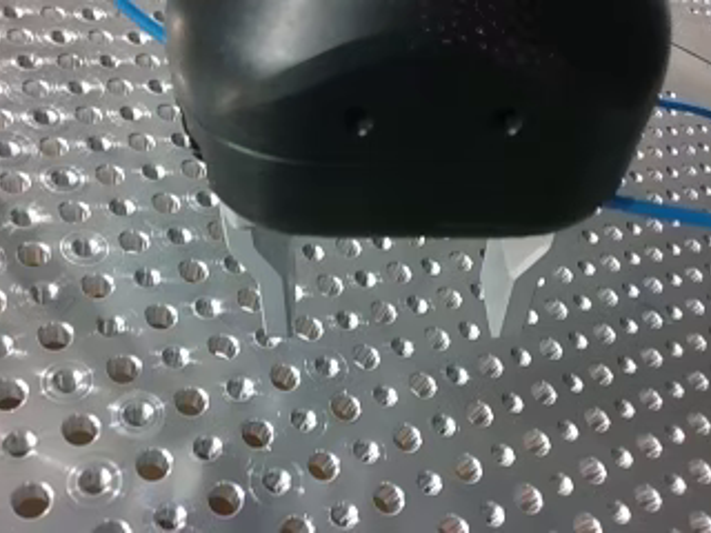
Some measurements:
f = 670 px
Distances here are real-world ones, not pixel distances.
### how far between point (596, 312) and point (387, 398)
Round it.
Straight line: 10 cm.

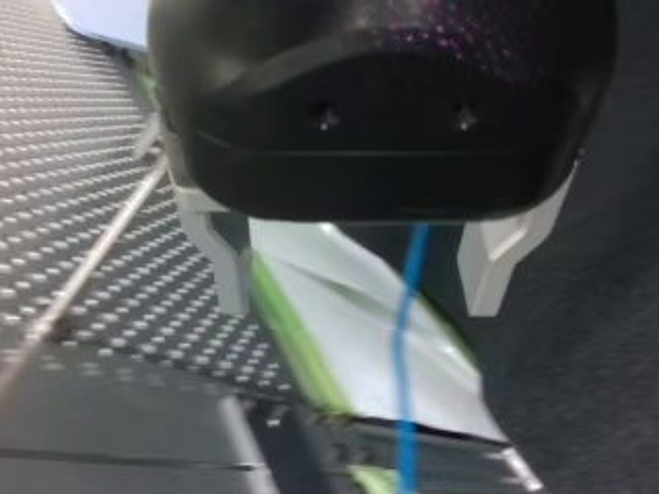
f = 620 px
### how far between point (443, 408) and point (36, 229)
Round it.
Straight line: 42 cm.

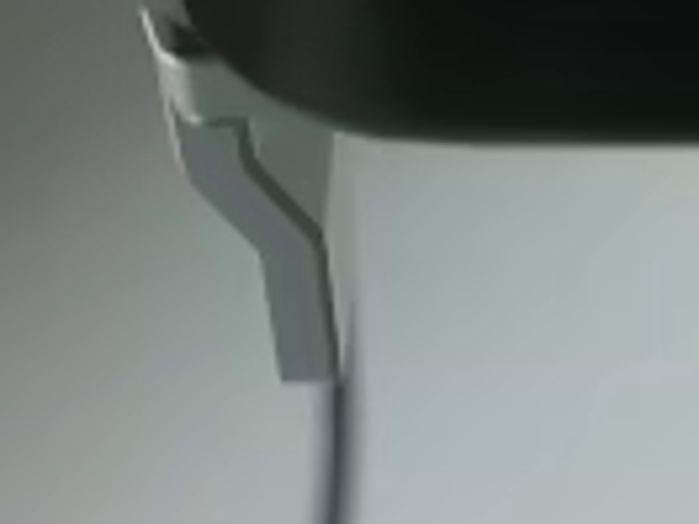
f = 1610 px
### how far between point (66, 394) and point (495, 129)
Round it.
Straight line: 128 cm.

